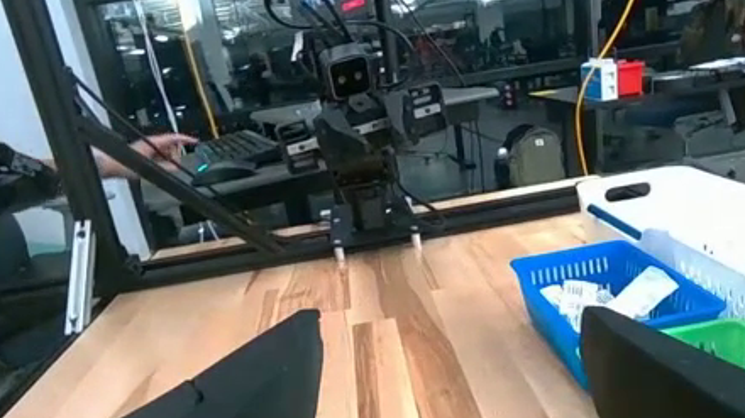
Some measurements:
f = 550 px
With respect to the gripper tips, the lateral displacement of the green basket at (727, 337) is 19.5 cm to the right.
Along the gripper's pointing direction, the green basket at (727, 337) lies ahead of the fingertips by 21.2 cm.
